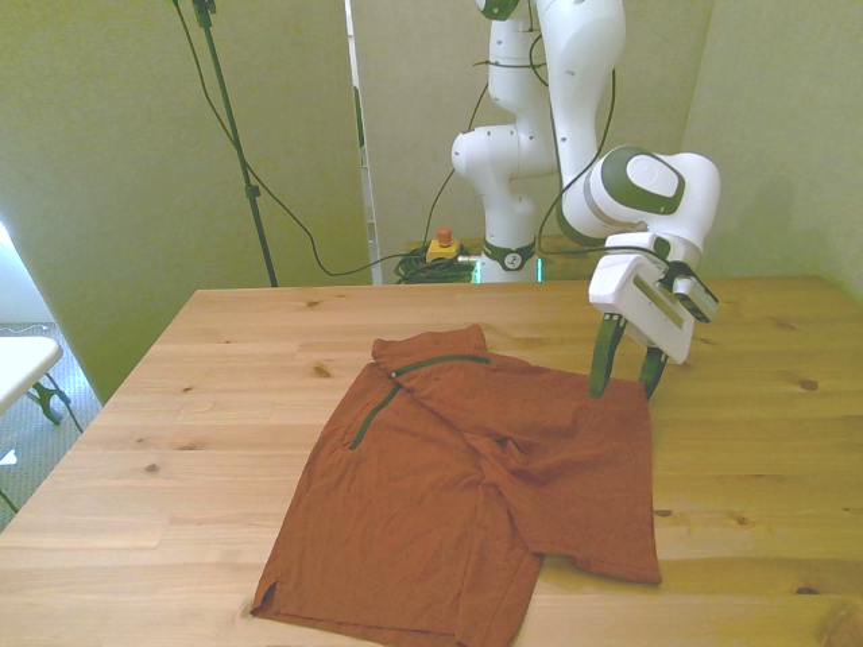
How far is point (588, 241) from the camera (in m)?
0.772
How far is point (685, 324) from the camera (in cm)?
70.9
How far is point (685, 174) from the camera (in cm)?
67.7
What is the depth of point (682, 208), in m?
0.667
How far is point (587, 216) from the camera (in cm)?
71.9
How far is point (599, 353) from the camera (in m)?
0.638
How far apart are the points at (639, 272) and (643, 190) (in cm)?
10.1
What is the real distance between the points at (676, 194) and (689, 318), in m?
0.169
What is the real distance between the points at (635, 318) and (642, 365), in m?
0.089
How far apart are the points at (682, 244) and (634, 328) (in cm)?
11.9
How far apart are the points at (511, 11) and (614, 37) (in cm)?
20.0
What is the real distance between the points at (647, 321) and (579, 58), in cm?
36.1
